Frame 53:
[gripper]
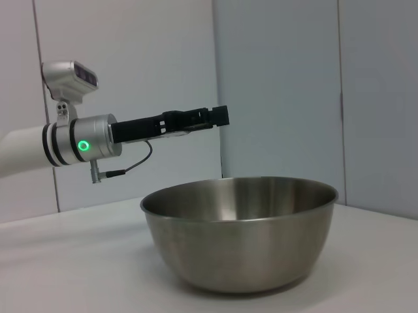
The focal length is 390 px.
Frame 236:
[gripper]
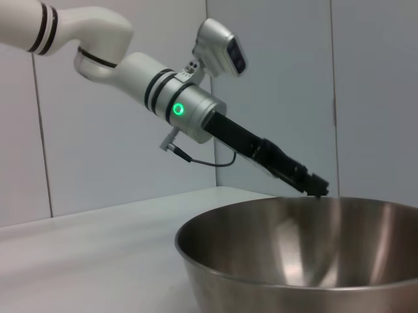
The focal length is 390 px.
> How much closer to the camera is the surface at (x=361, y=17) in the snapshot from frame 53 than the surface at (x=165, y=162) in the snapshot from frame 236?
31.0 cm
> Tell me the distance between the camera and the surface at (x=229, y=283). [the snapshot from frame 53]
37.8 cm
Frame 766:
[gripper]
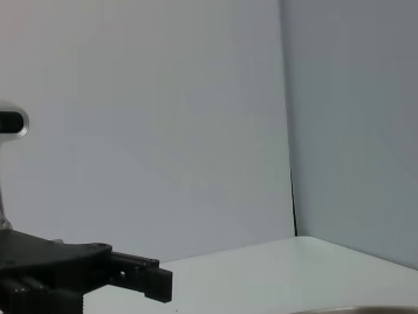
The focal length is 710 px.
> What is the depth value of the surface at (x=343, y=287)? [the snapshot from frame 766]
77.9 cm
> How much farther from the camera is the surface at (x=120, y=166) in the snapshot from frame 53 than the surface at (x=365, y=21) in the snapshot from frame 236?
25.5 cm
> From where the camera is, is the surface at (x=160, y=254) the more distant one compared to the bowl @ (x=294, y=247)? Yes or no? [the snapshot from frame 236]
yes
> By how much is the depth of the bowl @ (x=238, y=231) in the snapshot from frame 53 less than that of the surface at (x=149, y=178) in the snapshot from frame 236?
57.5 cm
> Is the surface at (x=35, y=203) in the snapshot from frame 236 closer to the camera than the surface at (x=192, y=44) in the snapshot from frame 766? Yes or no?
yes
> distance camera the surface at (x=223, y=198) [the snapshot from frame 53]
55.5 cm
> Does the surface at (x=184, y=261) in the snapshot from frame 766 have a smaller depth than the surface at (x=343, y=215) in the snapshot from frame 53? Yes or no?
no
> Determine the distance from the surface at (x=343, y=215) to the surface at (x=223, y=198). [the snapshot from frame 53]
23.4 cm
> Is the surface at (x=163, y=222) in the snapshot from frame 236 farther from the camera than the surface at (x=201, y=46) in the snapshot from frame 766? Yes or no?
no
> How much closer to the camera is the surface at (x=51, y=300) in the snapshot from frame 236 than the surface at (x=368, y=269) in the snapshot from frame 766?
41.0 cm
